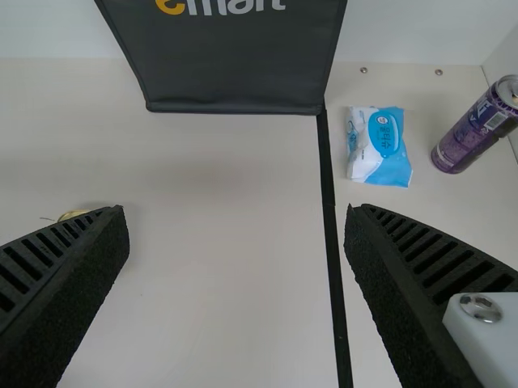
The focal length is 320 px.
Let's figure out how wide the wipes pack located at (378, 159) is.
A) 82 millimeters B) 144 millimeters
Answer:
A
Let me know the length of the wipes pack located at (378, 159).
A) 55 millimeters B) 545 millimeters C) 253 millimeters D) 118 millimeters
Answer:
D
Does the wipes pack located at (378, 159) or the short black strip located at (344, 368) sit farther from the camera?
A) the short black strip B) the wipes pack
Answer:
B
